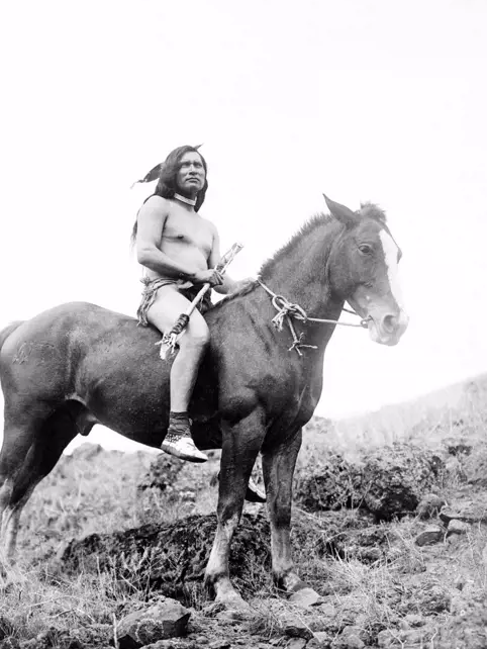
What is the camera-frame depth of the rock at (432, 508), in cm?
674.6
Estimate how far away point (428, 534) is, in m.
6.11
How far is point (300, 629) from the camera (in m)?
4.31
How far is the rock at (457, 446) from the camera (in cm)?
818.8
